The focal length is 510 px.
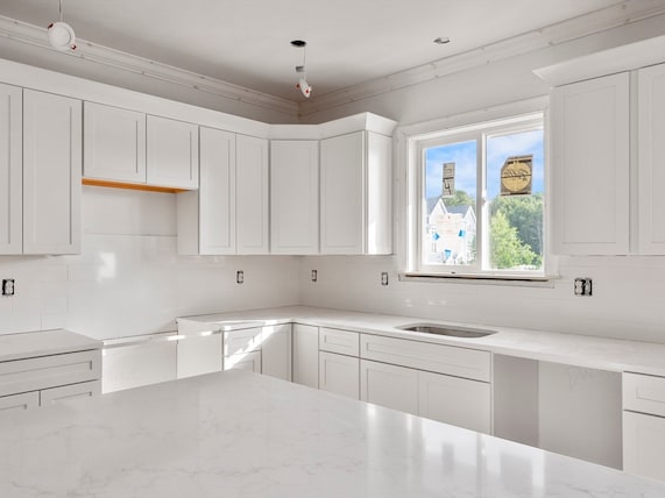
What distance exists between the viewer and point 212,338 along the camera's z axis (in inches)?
141

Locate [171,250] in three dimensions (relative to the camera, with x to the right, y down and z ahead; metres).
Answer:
(-1.22, 0.01, 3.88)

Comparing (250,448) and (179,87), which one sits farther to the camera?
(179,87)

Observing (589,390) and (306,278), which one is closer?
(589,390)

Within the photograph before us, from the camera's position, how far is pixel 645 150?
2.41m

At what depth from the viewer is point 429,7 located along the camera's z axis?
286cm

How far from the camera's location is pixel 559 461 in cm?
102

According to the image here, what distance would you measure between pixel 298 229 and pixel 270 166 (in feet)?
1.83

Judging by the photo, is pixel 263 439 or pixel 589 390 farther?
pixel 589 390

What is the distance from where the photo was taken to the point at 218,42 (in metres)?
3.39

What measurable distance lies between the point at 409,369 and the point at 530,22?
2217 millimetres

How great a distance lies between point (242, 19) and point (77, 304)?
210cm

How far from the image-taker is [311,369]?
144 inches

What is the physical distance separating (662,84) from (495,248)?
1.43 m

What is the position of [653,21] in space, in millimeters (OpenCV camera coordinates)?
(1763, -1248, 2739)

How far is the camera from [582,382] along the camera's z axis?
2908 mm

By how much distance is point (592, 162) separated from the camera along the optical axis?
8.49 feet

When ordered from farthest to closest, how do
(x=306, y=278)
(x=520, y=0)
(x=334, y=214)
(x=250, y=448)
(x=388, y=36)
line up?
(x=306, y=278) → (x=334, y=214) → (x=388, y=36) → (x=520, y=0) → (x=250, y=448)

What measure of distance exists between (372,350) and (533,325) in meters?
1.04

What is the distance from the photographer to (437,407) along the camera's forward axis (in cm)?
292

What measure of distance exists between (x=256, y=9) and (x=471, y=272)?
2195 millimetres

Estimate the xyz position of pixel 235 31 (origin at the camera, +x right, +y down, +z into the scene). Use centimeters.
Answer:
(-61, -137, 323)

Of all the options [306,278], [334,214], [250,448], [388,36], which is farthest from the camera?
[306,278]
